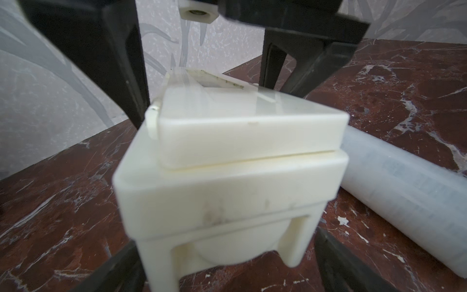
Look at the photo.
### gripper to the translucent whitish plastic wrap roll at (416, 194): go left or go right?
Right, I think.

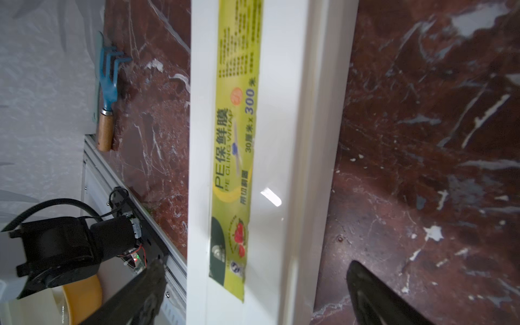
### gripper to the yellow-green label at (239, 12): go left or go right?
Left, I think.

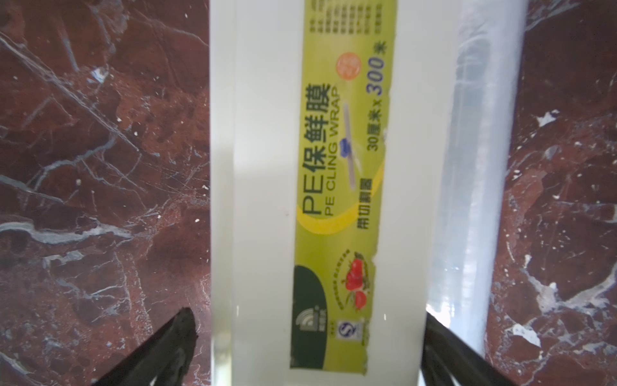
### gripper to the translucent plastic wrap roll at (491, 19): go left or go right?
Right, I think.

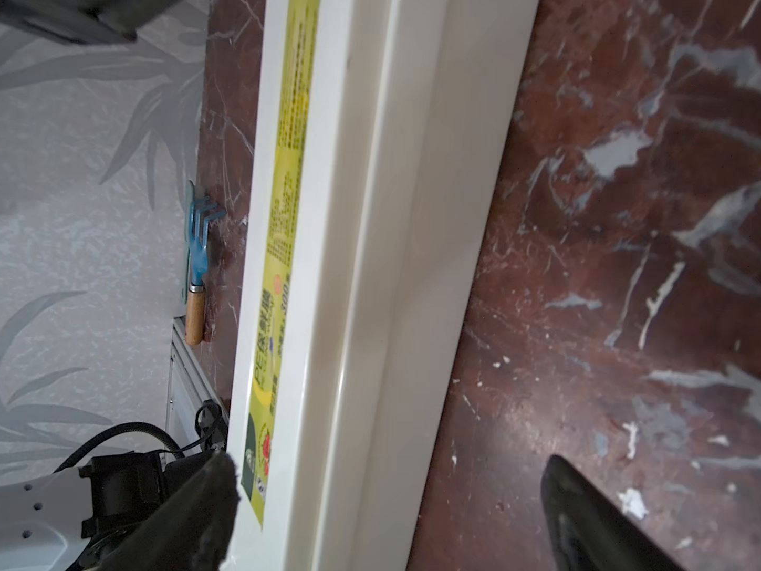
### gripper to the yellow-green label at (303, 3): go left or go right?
Left, I think.

